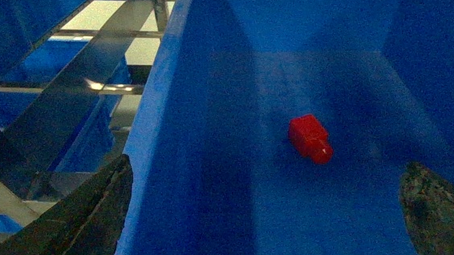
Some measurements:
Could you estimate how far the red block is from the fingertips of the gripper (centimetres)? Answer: 27.9
